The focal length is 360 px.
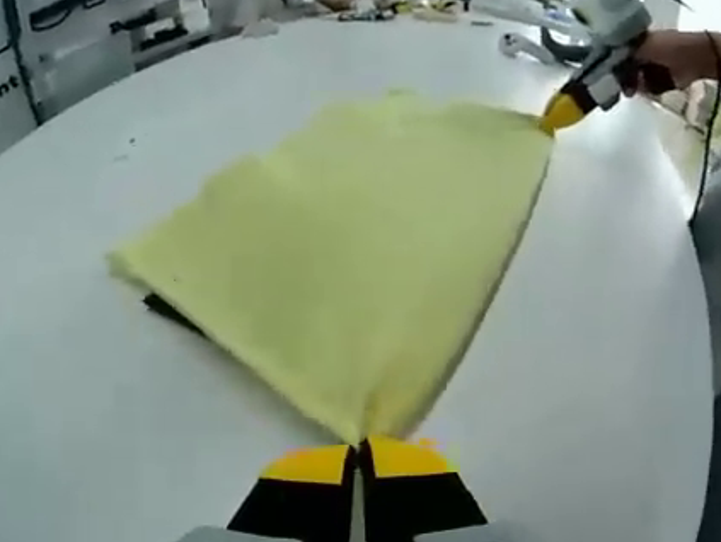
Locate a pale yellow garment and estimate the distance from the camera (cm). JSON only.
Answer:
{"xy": [363, 239], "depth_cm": 20.2}

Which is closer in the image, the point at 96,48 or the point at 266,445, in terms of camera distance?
the point at 266,445

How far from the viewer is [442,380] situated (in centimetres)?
14.7

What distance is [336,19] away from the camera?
1.112 m

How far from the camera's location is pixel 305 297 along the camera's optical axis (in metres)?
0.173

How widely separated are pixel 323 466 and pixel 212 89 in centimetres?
55.9

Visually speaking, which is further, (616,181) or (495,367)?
(616,181)

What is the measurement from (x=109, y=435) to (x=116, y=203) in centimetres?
21.5

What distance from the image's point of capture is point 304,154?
280 mm

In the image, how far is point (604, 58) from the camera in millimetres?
250

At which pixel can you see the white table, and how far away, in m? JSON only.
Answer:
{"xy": [48, 384], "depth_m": 0.140}

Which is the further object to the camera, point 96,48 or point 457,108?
point 96,48

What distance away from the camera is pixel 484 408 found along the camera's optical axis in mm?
139

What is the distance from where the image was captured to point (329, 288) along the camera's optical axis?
6.92 inches

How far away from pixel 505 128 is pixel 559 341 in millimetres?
240

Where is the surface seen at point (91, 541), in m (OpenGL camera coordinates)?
(-0.114, -0.115, -0.088)

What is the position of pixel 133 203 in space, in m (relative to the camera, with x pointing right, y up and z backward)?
(-0.190, 0.058, -0.258)

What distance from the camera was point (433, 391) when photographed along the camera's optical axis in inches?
5.66

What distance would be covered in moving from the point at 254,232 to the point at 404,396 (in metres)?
0.132
